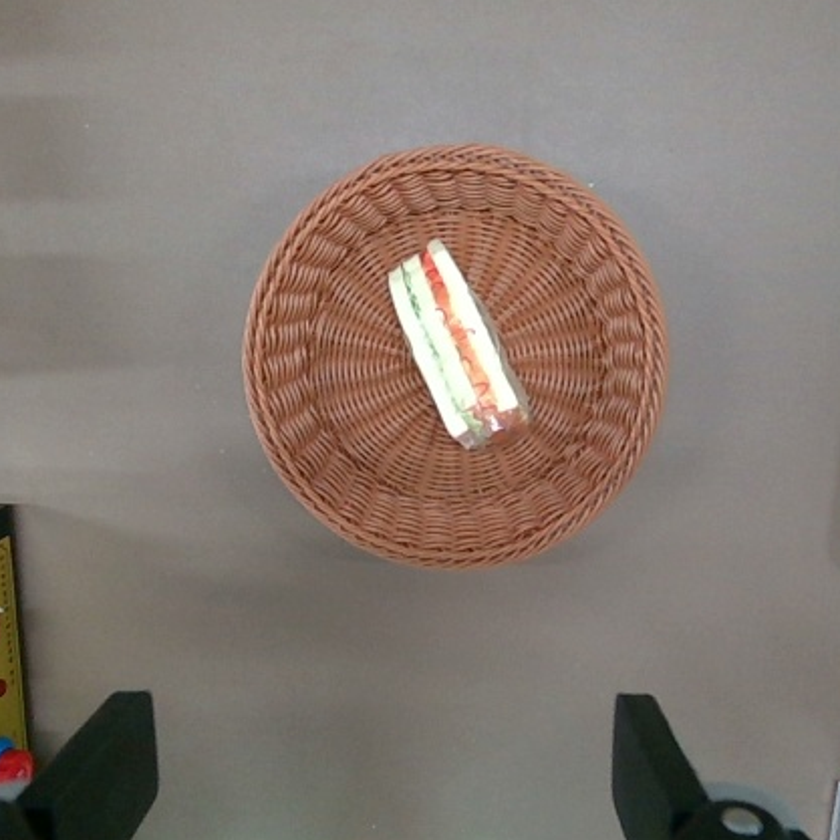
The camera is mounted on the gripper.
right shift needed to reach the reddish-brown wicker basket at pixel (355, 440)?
no

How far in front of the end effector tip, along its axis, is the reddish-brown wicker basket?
441 mm

